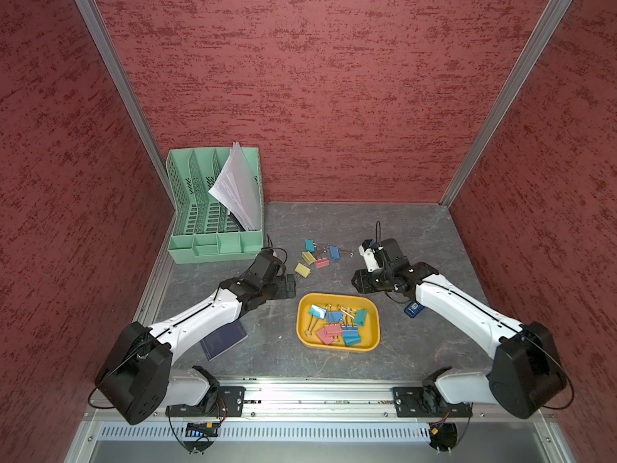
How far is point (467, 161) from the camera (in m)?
1.067
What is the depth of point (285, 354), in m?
0.836
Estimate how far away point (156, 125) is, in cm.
98.3
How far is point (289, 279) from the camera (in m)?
0.795
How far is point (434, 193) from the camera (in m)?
1.226
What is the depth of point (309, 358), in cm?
83.4
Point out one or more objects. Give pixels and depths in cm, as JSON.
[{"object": "yellow binder clip in pile", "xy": [307, 256], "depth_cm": 104.0}, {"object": "green plastic file organizer", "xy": [216, 192], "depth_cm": 89.8}, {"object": "white paper stack", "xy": [238, 188], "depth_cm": 96.1}]
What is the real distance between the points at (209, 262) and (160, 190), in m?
0.382
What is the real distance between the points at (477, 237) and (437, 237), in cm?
13.4
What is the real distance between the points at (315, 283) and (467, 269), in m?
0.568
